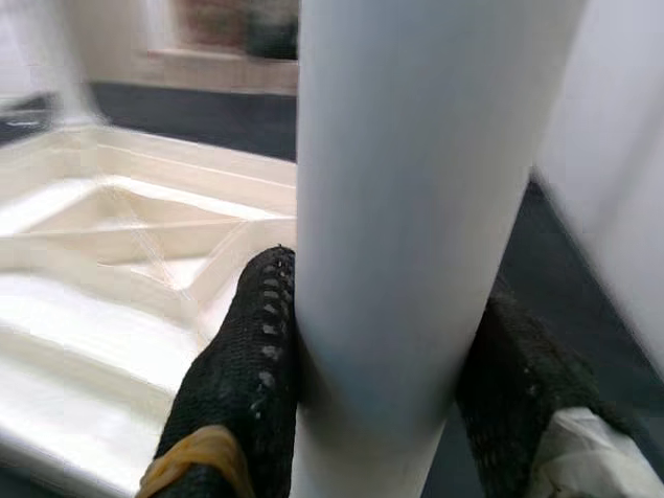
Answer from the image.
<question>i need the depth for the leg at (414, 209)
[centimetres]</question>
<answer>~5.4 cm</answer>
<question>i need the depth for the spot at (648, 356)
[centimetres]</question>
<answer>~29.9 cm</answer>
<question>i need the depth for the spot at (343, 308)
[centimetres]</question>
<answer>~6.2 cm</answer>
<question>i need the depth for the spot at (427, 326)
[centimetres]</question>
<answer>~6.1 cm</answer>
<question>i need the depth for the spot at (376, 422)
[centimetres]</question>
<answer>~7.1 cm</answer>
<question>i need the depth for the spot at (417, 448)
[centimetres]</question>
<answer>~7.9 cm</answer>
